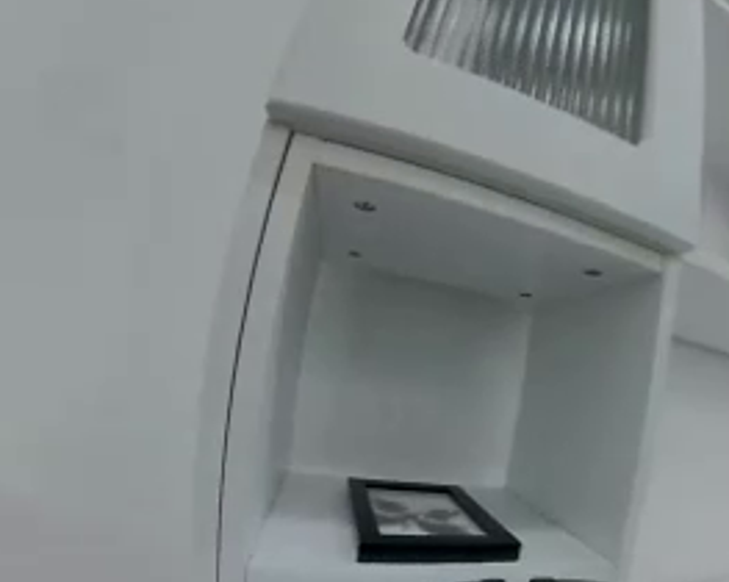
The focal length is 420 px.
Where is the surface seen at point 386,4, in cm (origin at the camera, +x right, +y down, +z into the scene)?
(0.2, -17.3, 24.4)

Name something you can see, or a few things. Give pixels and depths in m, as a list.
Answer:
- white shelf (300, 552): 0.234 m

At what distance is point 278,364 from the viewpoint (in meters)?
0.27

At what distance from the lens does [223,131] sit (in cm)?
51.1

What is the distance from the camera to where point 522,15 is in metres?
0.28

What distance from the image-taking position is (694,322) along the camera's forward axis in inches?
15.48

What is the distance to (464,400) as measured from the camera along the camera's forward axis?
0.46m

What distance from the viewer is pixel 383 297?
0.47 m

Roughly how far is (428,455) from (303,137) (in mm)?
350

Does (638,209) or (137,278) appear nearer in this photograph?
(638,209)

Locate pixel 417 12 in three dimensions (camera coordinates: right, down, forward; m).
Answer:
(0.021, -0.174, 0.250)

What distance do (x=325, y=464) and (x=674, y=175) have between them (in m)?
0.42

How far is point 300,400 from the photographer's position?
442mm

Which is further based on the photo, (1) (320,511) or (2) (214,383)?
(1) (320,511)

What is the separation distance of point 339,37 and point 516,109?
0.360 feet

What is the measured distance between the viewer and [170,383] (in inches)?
18.36

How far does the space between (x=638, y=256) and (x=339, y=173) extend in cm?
20.5
